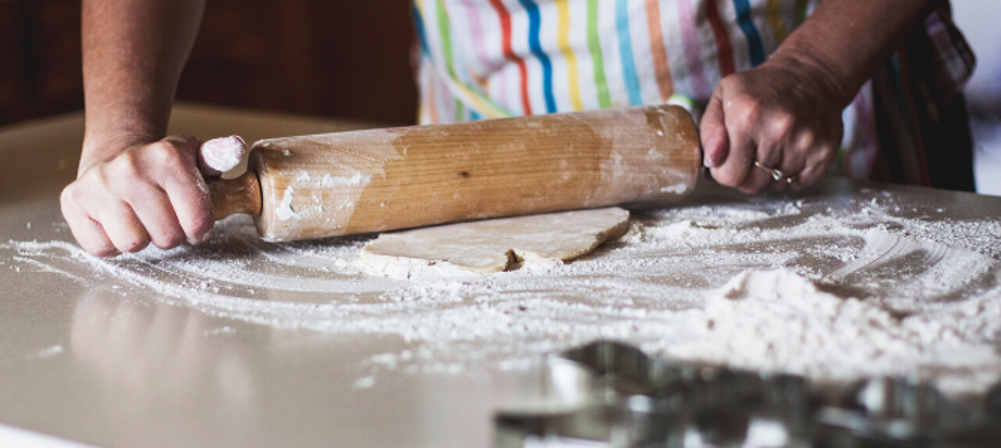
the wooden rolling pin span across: 0.057m.
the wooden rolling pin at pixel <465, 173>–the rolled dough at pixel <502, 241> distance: 0.051m.
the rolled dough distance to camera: 0.676m.
